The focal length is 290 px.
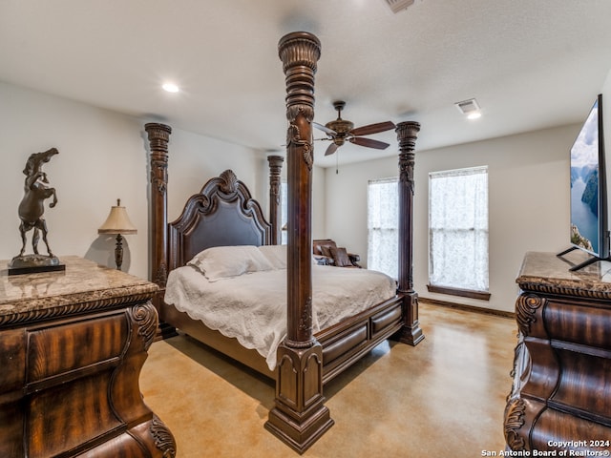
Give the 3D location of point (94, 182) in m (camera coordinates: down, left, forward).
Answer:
(-0.51, 2.31, 3.13)

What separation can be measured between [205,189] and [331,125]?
6.59 ft

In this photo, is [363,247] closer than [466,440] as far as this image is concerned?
No

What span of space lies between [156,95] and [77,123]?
3.14ft

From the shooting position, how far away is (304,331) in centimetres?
187

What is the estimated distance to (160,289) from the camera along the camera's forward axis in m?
3.33

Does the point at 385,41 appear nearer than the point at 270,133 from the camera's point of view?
Yes

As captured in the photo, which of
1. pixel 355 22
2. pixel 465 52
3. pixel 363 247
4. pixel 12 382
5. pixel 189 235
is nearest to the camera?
pixel 12 382

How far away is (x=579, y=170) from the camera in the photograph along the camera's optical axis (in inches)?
79.7

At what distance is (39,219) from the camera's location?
1.58 m

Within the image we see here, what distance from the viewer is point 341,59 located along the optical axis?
219 cm

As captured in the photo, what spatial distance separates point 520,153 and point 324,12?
3.78 m

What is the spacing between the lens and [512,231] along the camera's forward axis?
4.15 m

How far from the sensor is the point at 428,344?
3.25m

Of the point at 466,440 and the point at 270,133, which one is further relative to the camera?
the point at 270,133

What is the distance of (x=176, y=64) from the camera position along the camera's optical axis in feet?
7.44

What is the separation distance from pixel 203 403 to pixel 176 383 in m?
0.44

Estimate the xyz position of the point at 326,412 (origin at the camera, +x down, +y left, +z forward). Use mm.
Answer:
(1246, -146, 1936)

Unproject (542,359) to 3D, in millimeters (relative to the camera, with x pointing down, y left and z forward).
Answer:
(457, -832, 1001)

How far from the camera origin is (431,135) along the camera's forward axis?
417 cm

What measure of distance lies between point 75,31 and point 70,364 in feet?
6.93

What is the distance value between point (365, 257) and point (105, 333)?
5.22 metres

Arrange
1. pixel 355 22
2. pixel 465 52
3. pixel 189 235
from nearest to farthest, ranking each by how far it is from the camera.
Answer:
1. pixel 355 22
2. pixel 465 52
3. pixel 189 235
